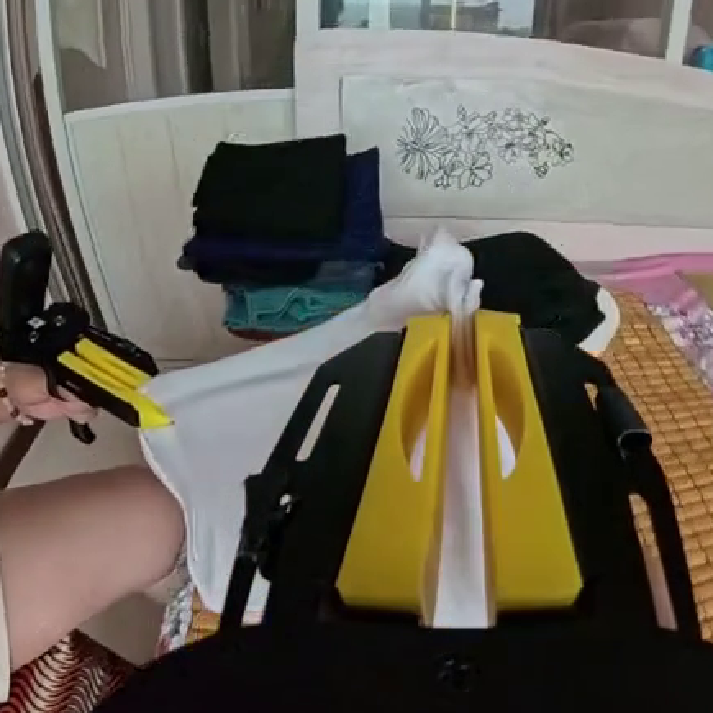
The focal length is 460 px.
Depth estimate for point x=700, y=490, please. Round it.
Depth: 0.52 m.
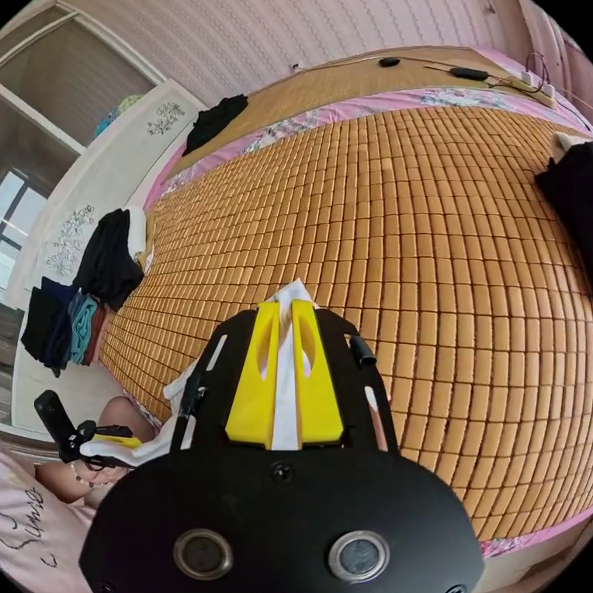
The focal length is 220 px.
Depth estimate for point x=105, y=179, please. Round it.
Depth: 0.82 m.
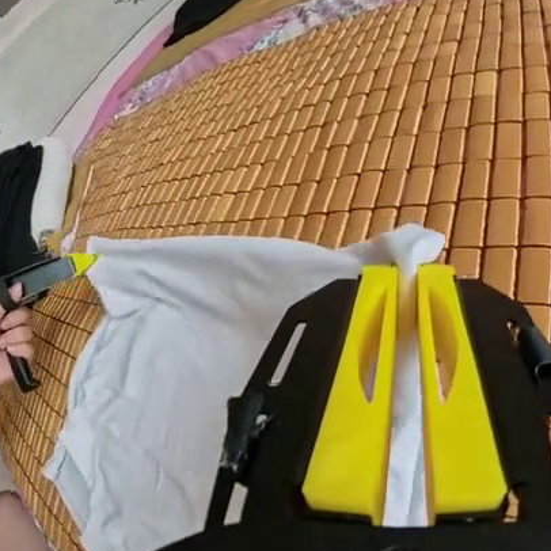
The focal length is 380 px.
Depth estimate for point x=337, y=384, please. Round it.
Depth: 0.08 m.
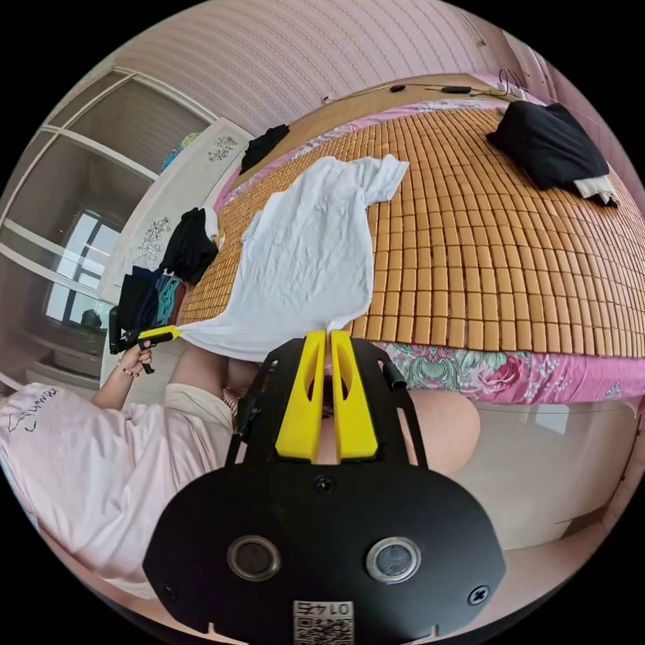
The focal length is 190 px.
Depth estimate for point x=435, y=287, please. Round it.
Depth: 0.25 m.
